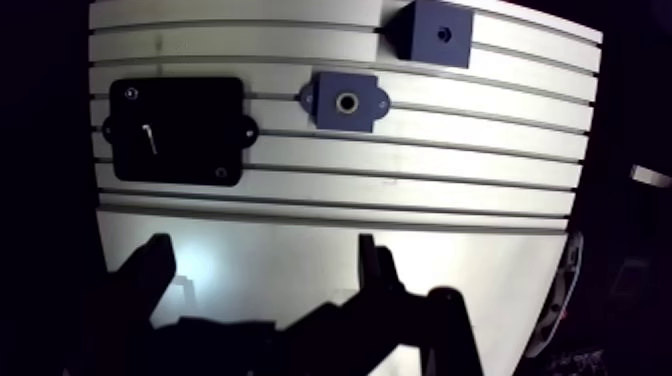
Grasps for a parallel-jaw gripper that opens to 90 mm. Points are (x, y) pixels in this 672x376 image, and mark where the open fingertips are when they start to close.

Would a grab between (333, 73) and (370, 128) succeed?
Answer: No

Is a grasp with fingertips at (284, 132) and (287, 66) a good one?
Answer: No

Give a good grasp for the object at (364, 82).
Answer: [[335, 132], [343, 68]]

